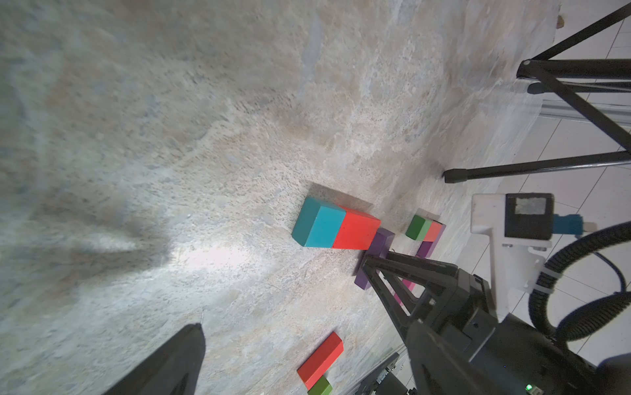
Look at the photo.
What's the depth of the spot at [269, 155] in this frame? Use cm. About 11.8 cm.
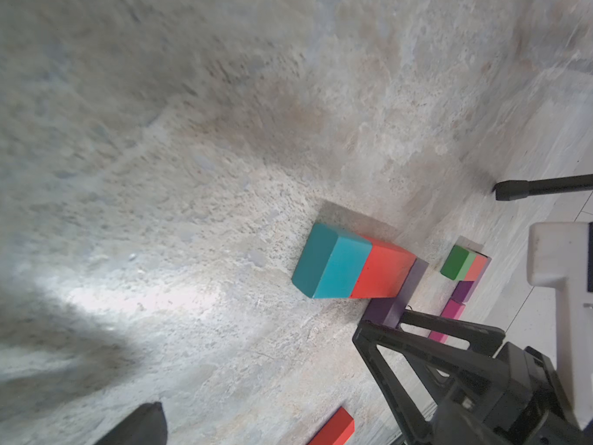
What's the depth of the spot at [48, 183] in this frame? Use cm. About 6.5 cm.
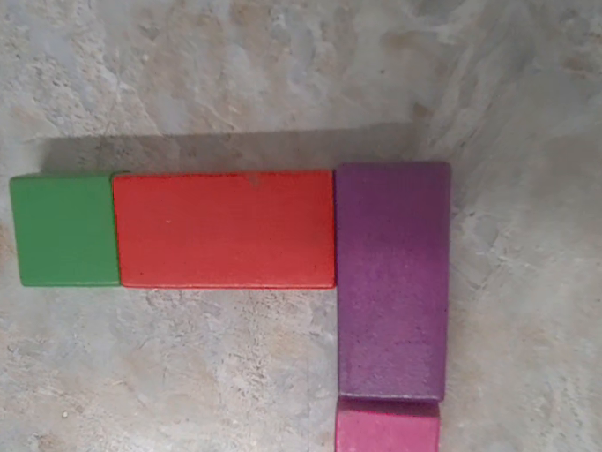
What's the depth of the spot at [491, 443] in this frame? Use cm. About 17.3 cm.
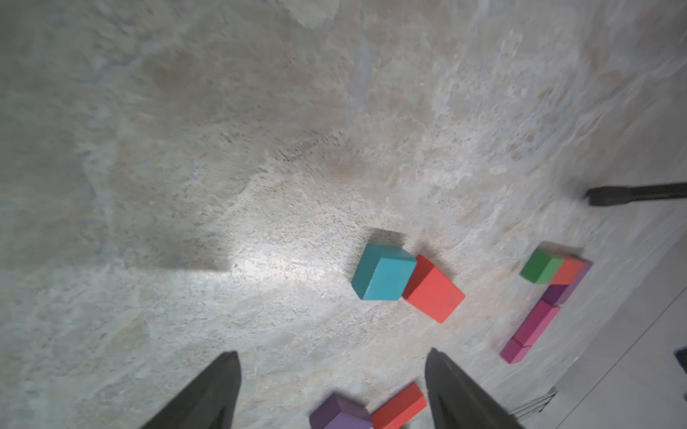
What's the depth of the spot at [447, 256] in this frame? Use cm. About 18.2 cm.
